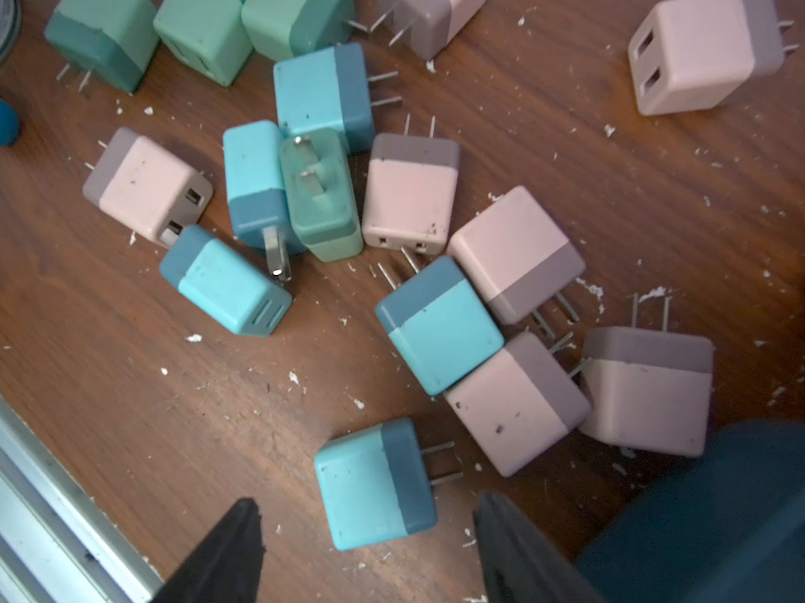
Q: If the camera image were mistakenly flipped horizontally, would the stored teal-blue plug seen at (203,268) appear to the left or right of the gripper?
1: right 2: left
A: 1
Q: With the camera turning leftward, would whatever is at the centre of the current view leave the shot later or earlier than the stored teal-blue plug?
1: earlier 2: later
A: 1
